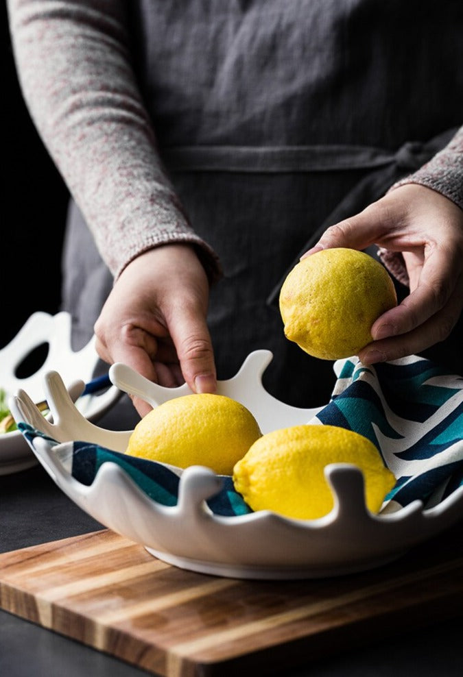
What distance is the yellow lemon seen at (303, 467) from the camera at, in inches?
About 27.9 inches.

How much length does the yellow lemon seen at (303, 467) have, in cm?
close to 8.3 centimeters

